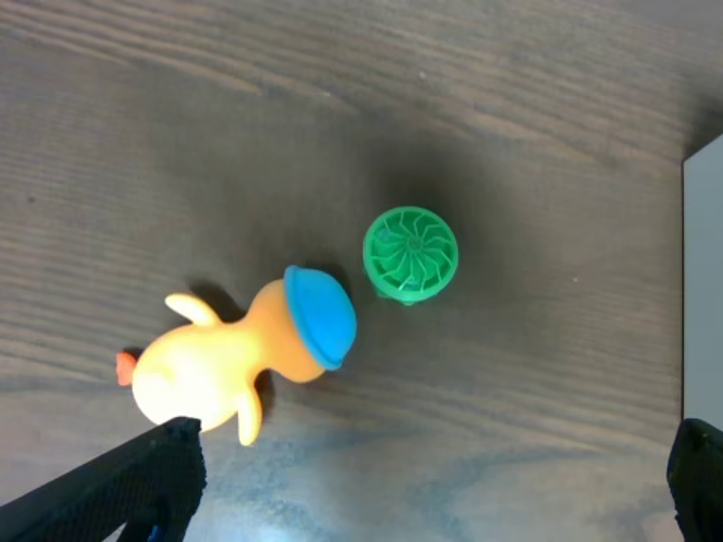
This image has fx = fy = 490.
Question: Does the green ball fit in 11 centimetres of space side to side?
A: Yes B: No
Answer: A

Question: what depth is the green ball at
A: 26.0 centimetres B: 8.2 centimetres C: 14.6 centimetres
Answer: A

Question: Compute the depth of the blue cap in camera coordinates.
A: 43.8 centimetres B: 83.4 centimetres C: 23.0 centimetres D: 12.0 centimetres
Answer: C

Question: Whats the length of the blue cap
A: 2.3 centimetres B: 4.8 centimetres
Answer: B

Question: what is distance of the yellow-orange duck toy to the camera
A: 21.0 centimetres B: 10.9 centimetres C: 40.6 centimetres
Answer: A

